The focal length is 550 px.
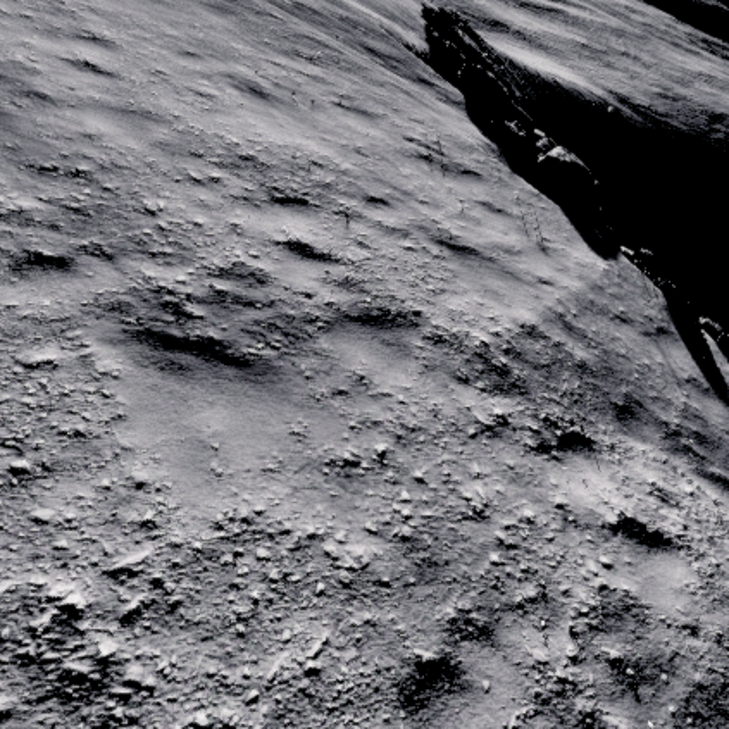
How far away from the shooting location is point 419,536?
3.74 m

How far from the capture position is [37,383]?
3.77m

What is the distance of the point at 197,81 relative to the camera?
8091 mm

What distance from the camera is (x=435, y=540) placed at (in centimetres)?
375

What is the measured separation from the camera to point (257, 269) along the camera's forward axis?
5.33 metres

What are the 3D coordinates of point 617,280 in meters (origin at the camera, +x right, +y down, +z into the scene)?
(4.12, -1.37, 8.51)

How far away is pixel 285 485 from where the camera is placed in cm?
374

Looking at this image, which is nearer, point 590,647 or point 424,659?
point 424,659

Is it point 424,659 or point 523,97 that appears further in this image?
point 523,97

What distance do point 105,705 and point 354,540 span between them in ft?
4.90

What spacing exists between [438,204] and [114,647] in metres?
6.79

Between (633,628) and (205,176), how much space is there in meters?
5.90

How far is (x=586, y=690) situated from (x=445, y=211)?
6.29m

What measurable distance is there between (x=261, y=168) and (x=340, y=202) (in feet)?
3.41

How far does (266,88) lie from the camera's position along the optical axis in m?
8.81

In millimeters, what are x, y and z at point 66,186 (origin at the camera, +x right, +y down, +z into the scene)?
(-2731, -1659, 5372)

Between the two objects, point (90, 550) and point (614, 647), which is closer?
point (90, 550)

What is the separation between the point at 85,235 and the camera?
16.3 feet

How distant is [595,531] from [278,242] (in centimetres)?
403

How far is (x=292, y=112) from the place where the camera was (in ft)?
27.7

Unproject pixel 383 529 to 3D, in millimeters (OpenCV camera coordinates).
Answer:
(146, 1092, 3698)

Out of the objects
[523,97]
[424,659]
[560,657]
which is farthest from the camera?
[523,97]

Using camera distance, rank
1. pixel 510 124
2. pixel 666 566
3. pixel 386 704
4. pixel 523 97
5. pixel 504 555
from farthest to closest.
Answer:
pixel 523 97, pixel 510 124, pixel 666 566, pixel 504 555, pixel 386 704
